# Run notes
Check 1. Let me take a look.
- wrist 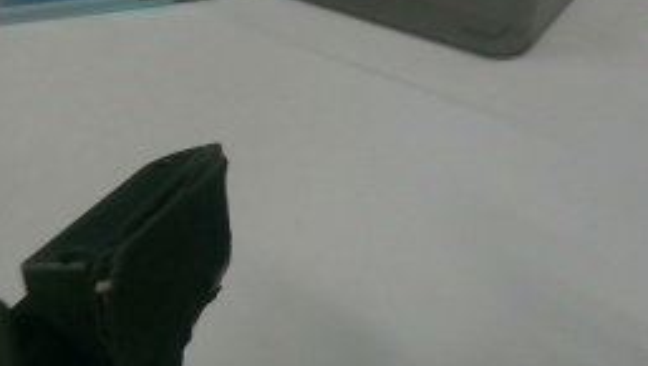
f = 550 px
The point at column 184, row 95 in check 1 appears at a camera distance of 0.285 m.
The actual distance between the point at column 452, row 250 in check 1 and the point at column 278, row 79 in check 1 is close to 0.137 m.
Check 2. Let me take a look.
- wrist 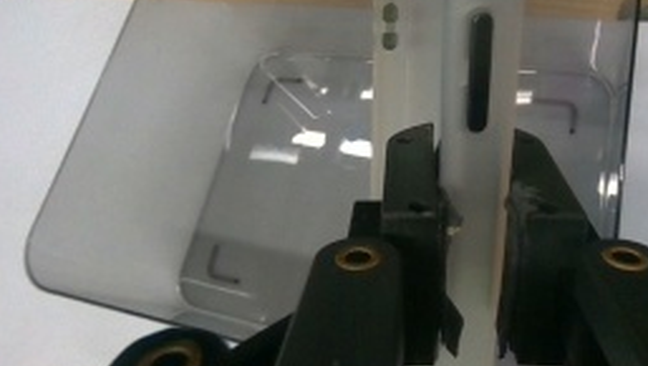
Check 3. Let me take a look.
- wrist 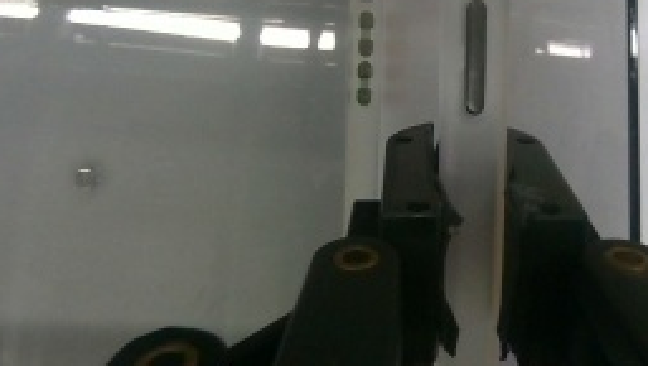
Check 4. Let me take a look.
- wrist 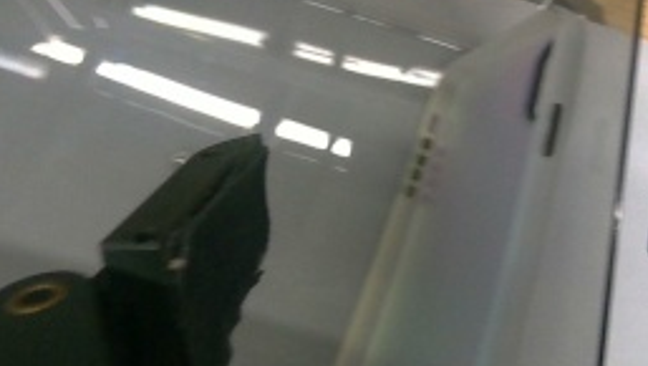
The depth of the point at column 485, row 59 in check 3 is 0.071 m.
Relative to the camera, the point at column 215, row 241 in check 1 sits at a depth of 0.088 m.
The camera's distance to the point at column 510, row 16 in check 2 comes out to 0.068 m.
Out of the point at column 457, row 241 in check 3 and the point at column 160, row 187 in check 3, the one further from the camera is the point at column 160, row 187 in check 3.
